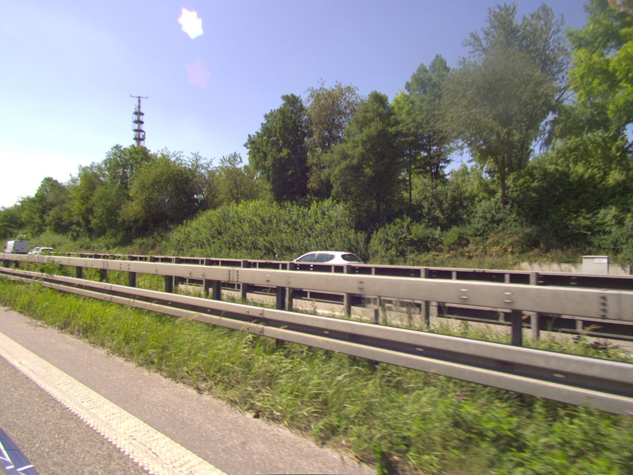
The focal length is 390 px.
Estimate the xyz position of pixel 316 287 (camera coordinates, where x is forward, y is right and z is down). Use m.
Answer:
(17.03, 0.00, 2.08)

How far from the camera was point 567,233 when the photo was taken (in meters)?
23.7

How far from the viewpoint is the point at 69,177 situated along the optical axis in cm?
7236

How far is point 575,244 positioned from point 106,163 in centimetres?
6450

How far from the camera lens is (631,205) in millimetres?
22282

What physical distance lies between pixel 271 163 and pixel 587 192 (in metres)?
26.0

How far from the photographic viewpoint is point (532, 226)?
25349 millimetres

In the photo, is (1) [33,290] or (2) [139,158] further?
(2) [139,158]

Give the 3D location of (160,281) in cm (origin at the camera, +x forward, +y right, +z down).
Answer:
(852, -340, 93)

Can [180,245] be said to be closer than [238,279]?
No

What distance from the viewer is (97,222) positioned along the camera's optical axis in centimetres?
6416

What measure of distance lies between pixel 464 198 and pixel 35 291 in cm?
2905

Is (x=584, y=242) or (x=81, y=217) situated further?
(x=81, y=217)

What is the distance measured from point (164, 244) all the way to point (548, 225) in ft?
139

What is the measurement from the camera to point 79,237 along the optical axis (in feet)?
258

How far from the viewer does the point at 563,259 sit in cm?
2215

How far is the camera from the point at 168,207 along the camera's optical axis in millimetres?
54124

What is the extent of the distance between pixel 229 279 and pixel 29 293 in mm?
11487

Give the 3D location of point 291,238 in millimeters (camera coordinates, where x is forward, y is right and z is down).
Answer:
(35360, -2241, 97)

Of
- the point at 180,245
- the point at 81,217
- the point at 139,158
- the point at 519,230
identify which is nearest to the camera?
the point at 519,230

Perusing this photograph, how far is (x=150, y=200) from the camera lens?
178 ft

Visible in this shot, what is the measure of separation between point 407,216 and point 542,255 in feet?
34.5

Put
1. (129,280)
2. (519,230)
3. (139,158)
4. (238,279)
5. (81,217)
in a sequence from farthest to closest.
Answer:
(81,217) → (139,158) → (519,230) → (238,279) → (129,280)
